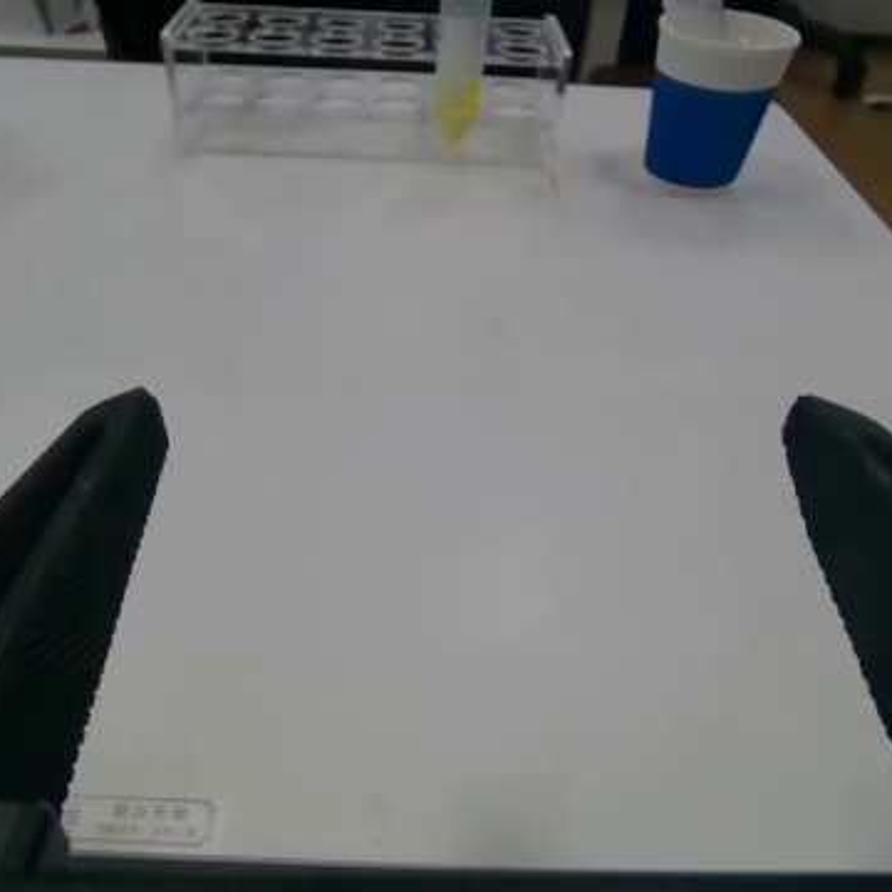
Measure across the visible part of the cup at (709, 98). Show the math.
Real span ≈ 6.5 cm
Edge pixels: (651, 92), (767, 105)
Apparent span = √((767 - 651)² + (105 - 92)²) = 117 px
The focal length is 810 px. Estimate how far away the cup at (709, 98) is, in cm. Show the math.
Depth = focal length × real span / apparent span = 810 × 6.5 / 117 = 45.0 cm
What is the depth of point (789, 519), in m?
0.30
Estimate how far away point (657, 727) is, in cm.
23.8
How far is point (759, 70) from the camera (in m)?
0.44
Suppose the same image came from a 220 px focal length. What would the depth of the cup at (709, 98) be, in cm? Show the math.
Depth = focal length × real span / apparent span = 220 × 6.5 / 117 = 12.2 cm
